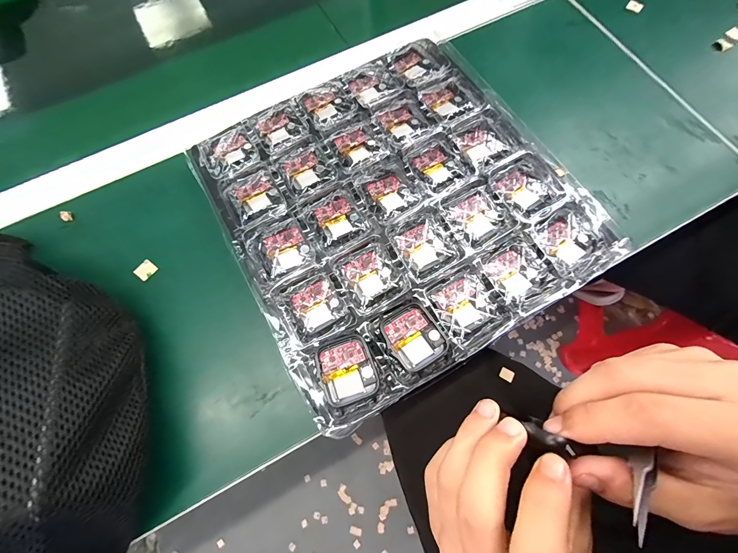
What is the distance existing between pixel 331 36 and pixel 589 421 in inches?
17.60

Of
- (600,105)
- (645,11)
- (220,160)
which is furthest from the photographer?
(645,11)

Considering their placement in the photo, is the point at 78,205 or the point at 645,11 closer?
the point at 78,205

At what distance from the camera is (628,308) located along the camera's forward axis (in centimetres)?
99.7

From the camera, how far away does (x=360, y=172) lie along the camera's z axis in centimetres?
27.2

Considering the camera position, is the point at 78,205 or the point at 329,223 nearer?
the point at 329,223

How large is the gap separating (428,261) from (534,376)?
0.941 feet

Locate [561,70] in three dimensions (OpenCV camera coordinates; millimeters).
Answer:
(210, -225, 348)

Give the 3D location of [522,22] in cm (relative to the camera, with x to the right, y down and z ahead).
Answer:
(17.6, -29.1, 36.5)

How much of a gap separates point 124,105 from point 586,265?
502 mm

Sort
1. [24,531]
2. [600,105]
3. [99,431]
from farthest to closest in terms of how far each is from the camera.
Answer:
[600,105], [99,431], [24,531]

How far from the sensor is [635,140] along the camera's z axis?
0.318m

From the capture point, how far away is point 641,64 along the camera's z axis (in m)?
0.346

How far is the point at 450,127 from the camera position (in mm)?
283

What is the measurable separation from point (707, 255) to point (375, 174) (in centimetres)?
54.4

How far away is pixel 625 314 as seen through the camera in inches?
39.43

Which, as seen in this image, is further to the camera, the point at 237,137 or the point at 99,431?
the point at 237,137

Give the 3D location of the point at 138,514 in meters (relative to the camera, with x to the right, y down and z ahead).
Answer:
(-0.156, 0.161, 0.215)

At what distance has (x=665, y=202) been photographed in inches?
11.51

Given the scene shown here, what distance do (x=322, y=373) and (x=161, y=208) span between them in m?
0.241

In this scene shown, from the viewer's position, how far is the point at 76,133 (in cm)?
35.2

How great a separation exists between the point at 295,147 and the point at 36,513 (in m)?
0.288

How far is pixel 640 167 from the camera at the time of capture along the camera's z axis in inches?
12.09
